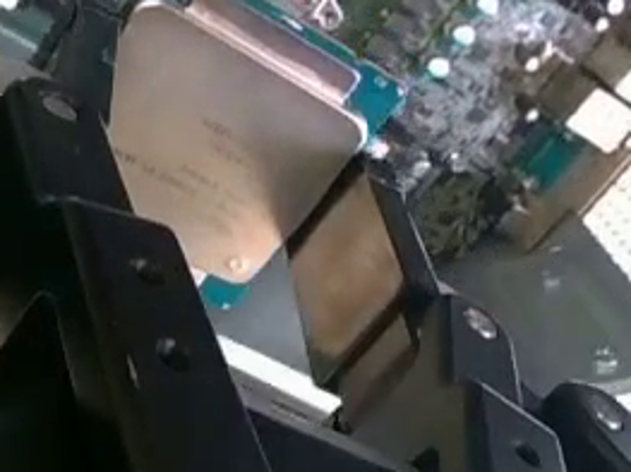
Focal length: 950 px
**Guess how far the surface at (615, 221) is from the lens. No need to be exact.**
around 359 millimeters

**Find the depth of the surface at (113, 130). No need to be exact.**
around 142 millimeters

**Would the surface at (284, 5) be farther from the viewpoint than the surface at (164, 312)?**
yes

